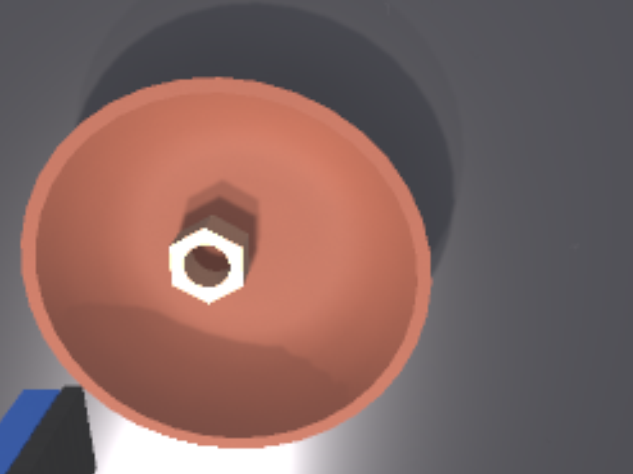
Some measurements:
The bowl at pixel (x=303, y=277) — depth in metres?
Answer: 0.184 meters
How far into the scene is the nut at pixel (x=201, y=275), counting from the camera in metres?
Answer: 0.181 meters
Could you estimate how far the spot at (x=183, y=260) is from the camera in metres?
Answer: 0.175 meters
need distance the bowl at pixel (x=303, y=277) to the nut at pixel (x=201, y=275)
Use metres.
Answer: 0.024 meters
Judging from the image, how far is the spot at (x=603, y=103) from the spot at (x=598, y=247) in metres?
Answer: 0.035 meters
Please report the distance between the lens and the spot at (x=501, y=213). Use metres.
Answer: 0.177 meters
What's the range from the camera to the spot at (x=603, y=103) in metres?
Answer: 0.165 meters
